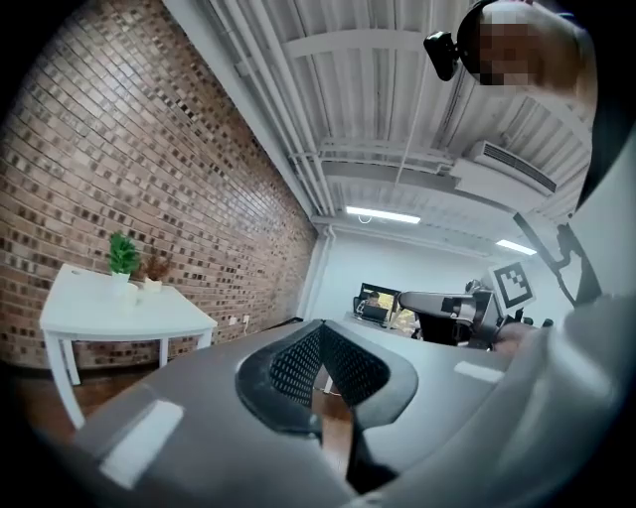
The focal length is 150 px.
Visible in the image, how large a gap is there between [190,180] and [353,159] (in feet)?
6.019

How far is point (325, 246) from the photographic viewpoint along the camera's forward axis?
3546 millimetres

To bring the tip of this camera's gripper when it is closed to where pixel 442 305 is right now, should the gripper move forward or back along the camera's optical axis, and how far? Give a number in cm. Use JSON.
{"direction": "forward", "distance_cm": 5.2}

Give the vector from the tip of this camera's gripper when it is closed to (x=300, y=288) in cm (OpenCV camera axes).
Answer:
(-47.0, 86.5, 332.9)

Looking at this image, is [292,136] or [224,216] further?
[292,136]

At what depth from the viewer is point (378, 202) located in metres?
2.877

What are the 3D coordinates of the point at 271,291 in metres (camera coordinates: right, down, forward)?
(-0.768, 0.666, 2.264)

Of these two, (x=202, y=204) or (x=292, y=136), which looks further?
(x=292, y=136)

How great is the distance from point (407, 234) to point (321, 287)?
7.235 ft

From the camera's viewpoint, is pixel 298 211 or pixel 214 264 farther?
pixel 298 211

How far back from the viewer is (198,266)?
41.58 inches

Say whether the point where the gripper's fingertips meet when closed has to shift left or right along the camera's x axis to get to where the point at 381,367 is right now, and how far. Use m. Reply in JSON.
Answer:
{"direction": "right", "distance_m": 0.020}

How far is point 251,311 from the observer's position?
184.4cm

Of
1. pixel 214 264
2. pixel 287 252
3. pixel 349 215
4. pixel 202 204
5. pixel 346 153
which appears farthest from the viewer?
pixel 349 215

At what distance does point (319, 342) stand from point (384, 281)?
134.61 inches

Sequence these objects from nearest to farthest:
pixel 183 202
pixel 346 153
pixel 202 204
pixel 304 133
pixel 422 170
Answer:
pixel 183 202, pixel 202 204, pixel 304 133, pixel 422 170, pixel 346 153

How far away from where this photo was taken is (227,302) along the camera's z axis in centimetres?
141.3

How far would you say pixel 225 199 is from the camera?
1.195 metres

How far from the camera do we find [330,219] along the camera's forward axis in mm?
3192

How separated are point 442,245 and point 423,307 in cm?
348.9

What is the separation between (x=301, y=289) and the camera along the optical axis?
3.490m

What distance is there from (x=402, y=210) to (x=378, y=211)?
3.503ft

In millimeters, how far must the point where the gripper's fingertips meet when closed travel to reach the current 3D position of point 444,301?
168

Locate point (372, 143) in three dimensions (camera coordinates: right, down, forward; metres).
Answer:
(0.638, -1.309, 1.568)

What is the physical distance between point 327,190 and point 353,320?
1.945 m

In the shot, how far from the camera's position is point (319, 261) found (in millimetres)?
3500

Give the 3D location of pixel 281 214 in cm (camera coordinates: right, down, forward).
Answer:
(-57.0, -51.2, 214.7)
